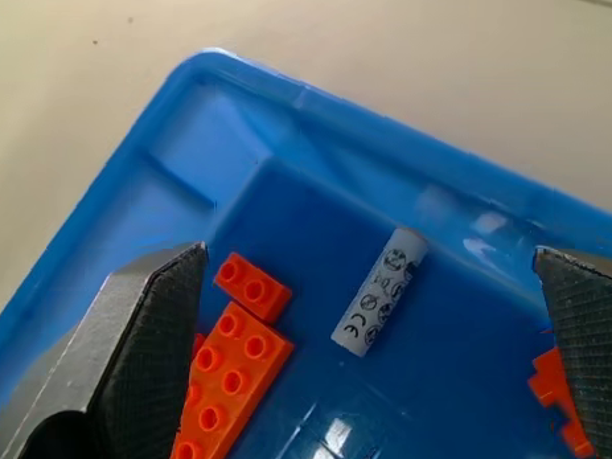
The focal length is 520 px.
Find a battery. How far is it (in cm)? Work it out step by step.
Position in the image: (380, 289)
Edge pixels: (346, 348), (415, 233)
Apparent span = √((415 - 346)² + (348 - 233)²) = 134 px
Physical span ≈ 4.7 cm
Distance = focal length · physical span / apparent span = 520 · 4.7 / 134 = 18.2 cm
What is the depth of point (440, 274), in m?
0.18
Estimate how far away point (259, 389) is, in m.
0.19
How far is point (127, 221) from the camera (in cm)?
20.8
